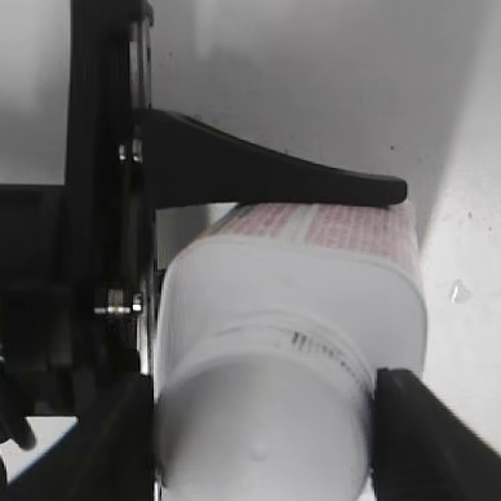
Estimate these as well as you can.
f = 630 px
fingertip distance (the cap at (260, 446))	15 mm
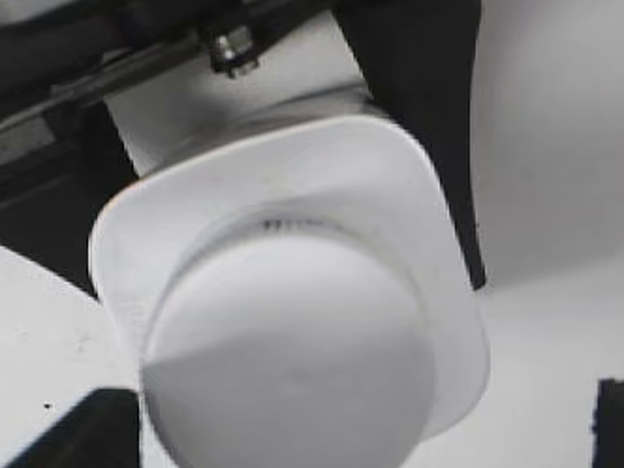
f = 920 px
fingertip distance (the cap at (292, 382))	14 mm
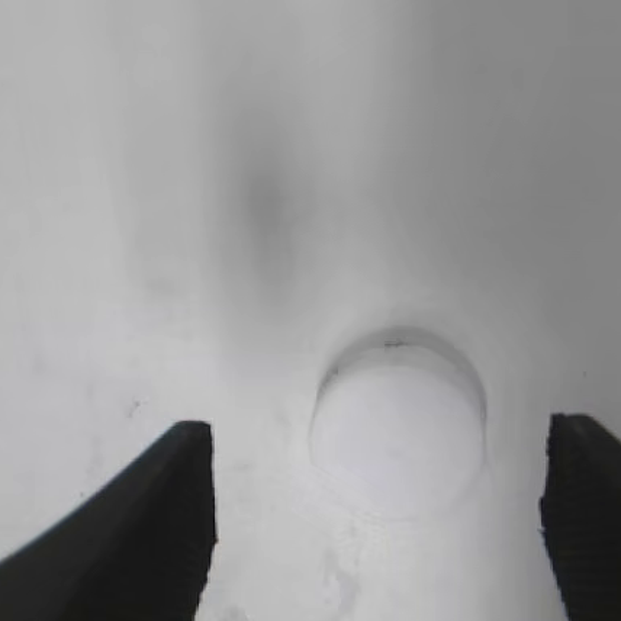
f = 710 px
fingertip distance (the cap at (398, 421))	36 mm
